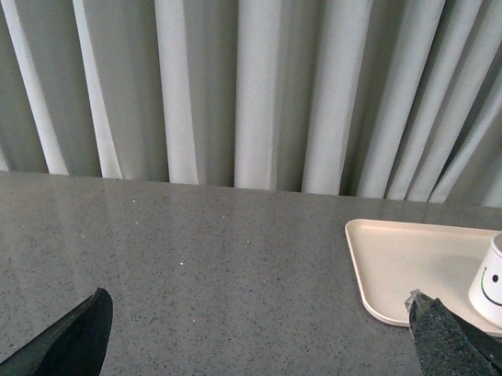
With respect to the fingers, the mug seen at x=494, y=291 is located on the right.
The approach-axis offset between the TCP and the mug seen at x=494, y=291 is 234 mm.
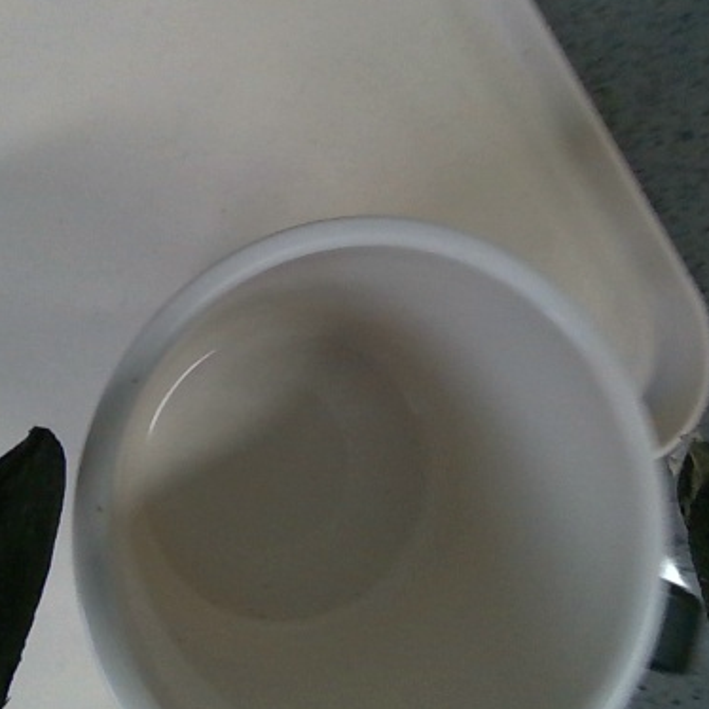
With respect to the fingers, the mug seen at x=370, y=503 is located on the right.
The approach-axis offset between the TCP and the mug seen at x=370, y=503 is 64 mm.
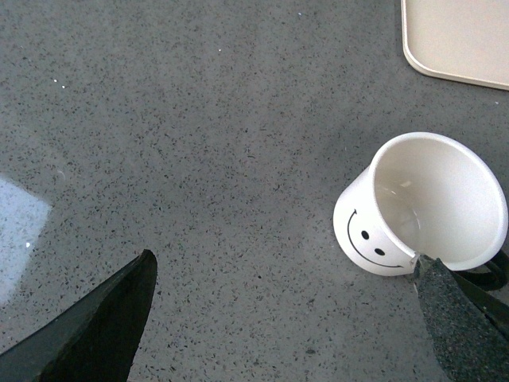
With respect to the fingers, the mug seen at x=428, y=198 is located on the right.
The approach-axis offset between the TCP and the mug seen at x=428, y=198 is 156 mm.
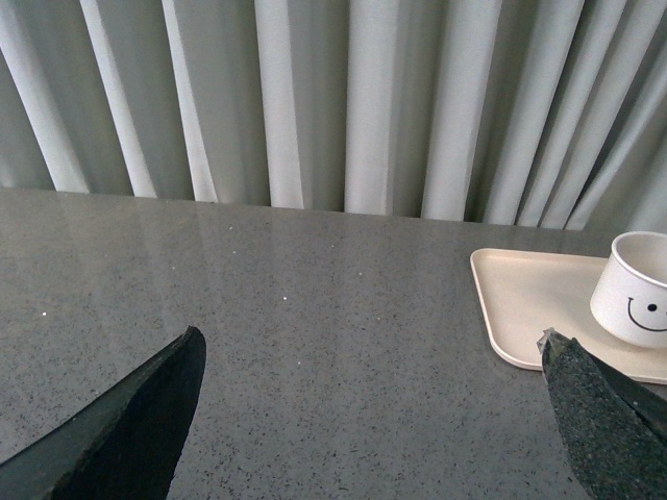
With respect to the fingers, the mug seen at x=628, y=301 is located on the right.
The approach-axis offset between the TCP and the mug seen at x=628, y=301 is 247 mm.
